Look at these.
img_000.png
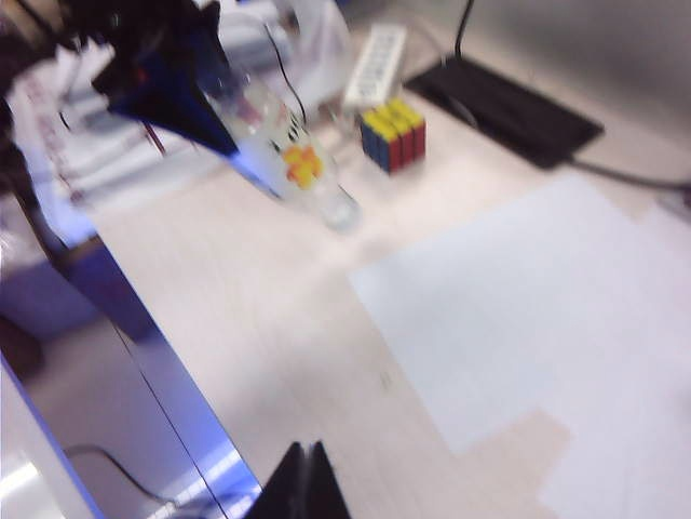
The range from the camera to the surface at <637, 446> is 39.9 centimeters.
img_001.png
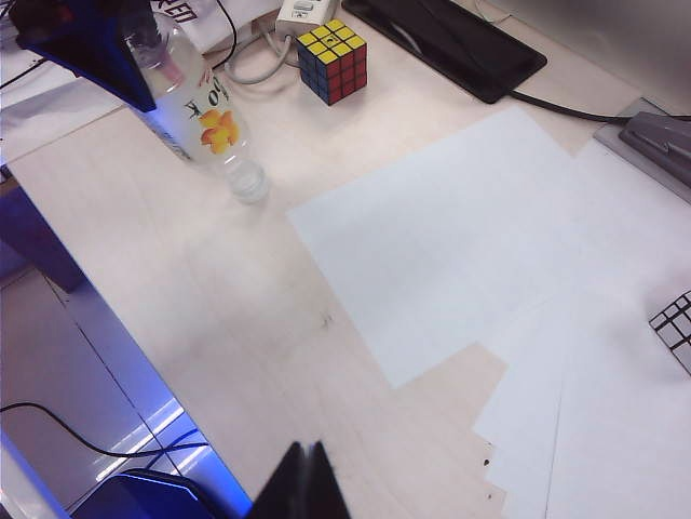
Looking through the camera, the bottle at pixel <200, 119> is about 37.3 centimeters away.
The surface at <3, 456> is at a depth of 39.2 centimeters.
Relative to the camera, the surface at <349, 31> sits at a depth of 55.5 centimeters.
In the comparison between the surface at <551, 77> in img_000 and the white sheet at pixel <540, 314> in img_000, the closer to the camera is the white sheet at pixel <540, 314> in img_000.
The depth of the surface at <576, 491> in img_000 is 38.4 centimeters.
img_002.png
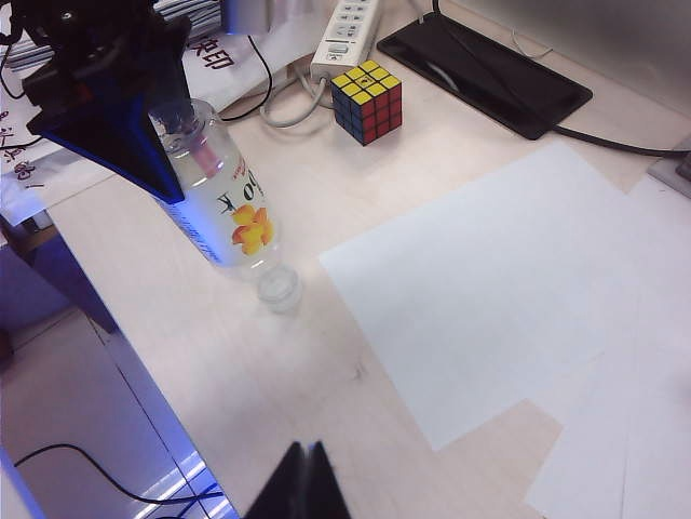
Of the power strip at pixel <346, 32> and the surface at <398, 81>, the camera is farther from the power strip at pixel <346, 32>.
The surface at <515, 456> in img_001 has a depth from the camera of 38.5 centimeters.
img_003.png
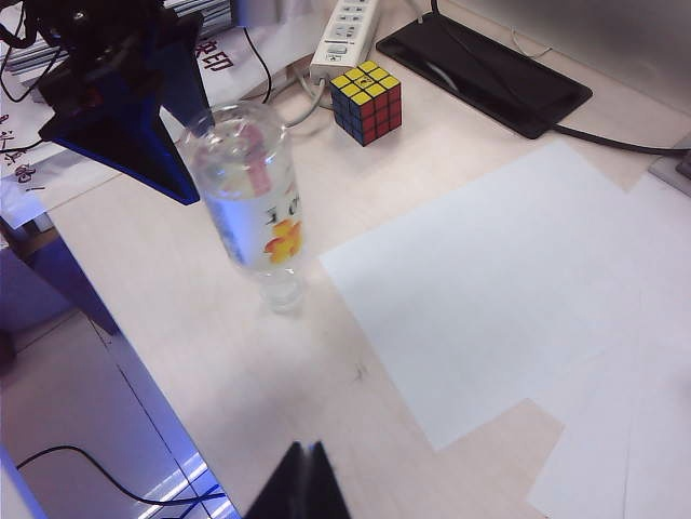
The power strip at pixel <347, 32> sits 62.5 centimeters from the camera.
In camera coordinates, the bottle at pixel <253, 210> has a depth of 31.4 centimeters.
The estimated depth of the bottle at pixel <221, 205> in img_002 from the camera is 33.7 centimeters.
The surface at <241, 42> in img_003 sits 64.6 centimeters from the camera.
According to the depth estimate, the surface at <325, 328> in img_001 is 44.1 centimeters from the camera.
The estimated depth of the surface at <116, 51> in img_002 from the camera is 22.8 centimeters.
